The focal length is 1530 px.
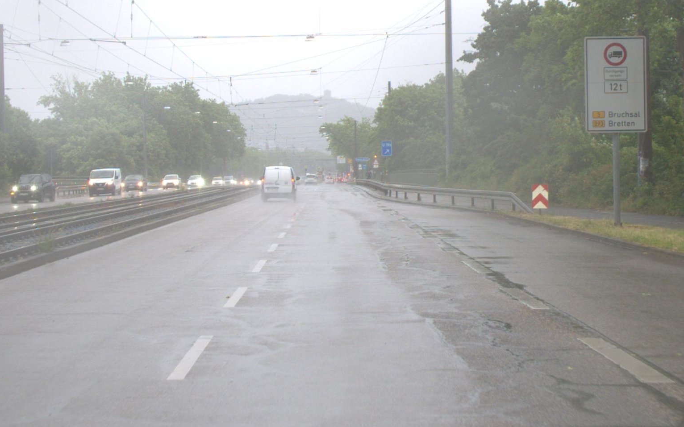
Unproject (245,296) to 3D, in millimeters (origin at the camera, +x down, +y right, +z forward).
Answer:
(1000, -1166, 18442)

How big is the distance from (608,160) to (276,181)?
21.8m

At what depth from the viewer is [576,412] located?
9871mm

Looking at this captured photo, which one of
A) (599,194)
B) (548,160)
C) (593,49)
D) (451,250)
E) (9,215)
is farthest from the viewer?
(548,160)

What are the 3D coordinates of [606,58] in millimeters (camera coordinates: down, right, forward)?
(-3809, 6514, 37656)

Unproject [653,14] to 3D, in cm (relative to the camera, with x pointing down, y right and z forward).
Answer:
(-554, 872, 4268)

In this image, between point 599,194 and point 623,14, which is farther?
point 599,194

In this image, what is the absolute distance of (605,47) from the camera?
37.7 m

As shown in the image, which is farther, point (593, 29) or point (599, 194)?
point (599, 194)

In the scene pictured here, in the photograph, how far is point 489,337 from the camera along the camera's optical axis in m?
14.0

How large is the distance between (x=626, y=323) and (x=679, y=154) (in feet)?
118

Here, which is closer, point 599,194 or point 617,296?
point 617,296

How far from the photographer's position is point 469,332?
14.5 m

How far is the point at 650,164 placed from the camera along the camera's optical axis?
52.7m

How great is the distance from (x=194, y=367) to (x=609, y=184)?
143ft

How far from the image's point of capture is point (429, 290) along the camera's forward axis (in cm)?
1953

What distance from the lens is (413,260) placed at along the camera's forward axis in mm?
25899

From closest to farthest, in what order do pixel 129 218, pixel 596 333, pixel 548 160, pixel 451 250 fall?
pixel 596 333, pixel 451 250, pixel 129 218, pixel 548 160

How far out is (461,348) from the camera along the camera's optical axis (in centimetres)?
1317

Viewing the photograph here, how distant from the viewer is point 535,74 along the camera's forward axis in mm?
79223

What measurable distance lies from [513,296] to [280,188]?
5732cm

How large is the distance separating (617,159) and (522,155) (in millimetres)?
13478

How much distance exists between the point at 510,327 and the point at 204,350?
11.3 feet
